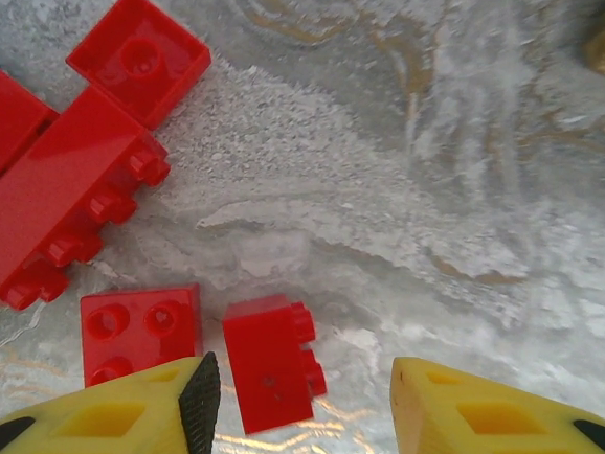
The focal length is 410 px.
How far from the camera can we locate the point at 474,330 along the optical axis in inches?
5.88

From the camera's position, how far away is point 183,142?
14.0 cm

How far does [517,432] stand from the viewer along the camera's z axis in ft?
0.22

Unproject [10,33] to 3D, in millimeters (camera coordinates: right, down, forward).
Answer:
(-98, -65, 135)

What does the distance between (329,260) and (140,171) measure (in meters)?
0.07

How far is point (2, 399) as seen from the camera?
0.13 metres

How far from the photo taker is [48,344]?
5.22 inches

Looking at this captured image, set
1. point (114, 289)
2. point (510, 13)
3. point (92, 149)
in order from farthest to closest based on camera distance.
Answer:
point (510, 13) → point (114, 289) → point (92, 149)

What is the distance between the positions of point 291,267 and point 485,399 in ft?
0.27

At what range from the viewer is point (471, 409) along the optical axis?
2.71 inches

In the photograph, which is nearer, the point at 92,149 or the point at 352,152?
the point at 92,149

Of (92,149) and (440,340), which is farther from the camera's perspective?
(440,340)

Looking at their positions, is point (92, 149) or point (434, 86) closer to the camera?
point (92, 149)

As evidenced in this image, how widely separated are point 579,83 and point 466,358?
4.48 inches

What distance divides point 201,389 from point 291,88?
4.14 inches

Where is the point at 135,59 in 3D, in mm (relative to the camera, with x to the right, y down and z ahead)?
(-52, -52, 126)

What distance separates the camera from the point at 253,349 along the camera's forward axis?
0.11 m

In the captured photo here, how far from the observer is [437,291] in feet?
0.49

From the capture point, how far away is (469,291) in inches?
5.89

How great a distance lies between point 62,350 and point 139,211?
5.2 cm

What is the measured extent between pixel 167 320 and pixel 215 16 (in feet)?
0.34

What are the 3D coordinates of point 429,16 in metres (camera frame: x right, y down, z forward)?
(0.047, -0.078, 0.152)

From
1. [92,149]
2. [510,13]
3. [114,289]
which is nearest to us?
[92,149]
